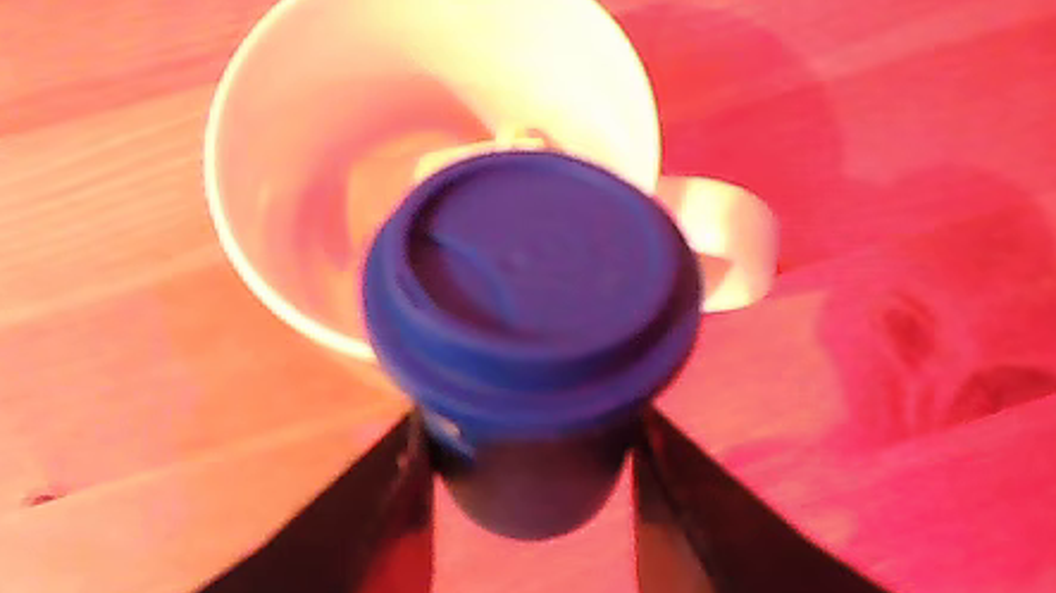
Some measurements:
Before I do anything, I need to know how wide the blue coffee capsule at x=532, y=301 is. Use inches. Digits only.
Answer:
1.1
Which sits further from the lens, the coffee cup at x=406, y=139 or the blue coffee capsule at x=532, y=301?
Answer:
coffee cup
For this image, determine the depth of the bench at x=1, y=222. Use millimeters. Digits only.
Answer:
267
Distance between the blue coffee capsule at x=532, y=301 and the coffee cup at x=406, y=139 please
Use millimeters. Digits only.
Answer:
168
